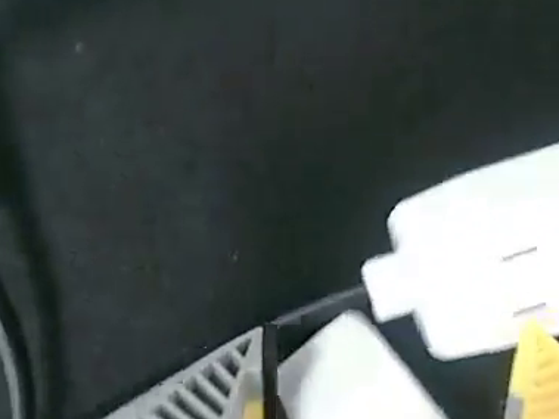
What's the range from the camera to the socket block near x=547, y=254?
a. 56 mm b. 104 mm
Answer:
b. 104 mm
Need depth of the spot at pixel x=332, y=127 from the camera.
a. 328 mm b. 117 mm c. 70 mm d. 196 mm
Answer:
b. 117 mm
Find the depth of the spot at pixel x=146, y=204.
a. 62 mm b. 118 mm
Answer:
b. 118 mm
